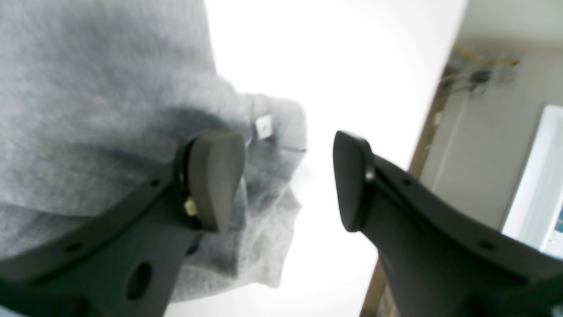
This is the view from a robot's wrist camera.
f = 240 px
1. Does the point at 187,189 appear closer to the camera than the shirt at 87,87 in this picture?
Yes
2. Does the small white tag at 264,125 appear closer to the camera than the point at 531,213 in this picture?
Yes
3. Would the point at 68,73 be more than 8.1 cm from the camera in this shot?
Yes
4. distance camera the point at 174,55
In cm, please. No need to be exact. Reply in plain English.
The estimated depth of the point at 174,55 from the camera is 15 cm.
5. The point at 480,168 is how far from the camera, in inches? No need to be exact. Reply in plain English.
The point at 480,168 is at a depth of 52 in.
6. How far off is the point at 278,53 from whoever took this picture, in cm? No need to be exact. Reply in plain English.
The point at 278,53 sits 19 cm from the camera.
